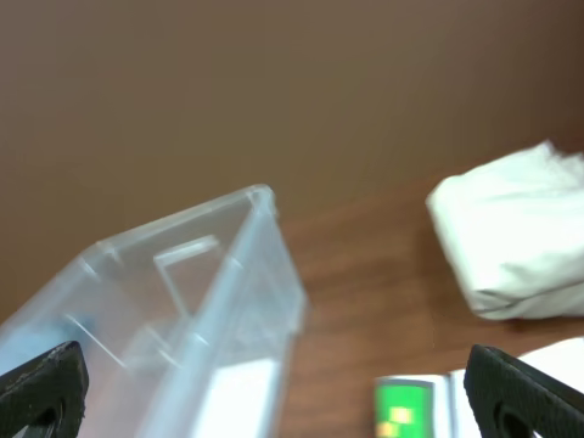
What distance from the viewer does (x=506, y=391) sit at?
0.081 m

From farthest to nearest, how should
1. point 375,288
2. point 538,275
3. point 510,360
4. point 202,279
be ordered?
1. point 202,279
2. point 375,288
3. point 538,275
4. point 510,360

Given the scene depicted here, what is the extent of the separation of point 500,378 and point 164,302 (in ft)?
1.644

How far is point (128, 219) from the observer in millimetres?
682

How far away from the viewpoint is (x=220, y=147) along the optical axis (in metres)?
0.592

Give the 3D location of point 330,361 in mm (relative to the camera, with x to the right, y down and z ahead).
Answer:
(35, 130, 360)

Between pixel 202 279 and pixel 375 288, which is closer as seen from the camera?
pixel 375 288

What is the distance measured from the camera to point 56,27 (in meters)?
0.531

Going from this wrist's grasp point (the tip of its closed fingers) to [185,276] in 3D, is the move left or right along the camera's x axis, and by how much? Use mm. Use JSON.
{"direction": "left", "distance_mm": 134}

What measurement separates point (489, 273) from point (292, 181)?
36.0 centimetres

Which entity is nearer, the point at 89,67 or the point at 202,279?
the point at 202,279

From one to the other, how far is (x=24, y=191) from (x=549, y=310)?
77.2 cm

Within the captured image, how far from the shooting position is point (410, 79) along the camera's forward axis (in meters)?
0.511

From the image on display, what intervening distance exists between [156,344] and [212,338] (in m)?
0.302

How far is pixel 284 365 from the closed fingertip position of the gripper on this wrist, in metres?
0.305

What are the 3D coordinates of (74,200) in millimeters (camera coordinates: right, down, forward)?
(-376, -33, 675)

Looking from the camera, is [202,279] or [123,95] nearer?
[202,279]

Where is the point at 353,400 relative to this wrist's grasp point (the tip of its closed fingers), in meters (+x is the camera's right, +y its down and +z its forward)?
(0.050, 0.110, 0.219)

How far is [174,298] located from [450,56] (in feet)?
1.533

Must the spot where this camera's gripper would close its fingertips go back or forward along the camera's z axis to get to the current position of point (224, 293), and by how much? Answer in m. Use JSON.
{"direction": "forward", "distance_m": 0.188}

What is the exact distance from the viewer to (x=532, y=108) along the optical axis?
51.1 cm

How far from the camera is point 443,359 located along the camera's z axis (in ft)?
1.019

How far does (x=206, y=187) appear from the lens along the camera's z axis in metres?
0.631

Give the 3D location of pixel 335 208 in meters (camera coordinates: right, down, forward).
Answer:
(0.068, -0.016, 0.627)

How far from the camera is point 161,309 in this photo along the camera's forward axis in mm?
535

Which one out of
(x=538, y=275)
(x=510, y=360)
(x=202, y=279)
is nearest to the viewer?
(x=510, y=360)

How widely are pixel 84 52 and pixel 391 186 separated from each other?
0.480 m
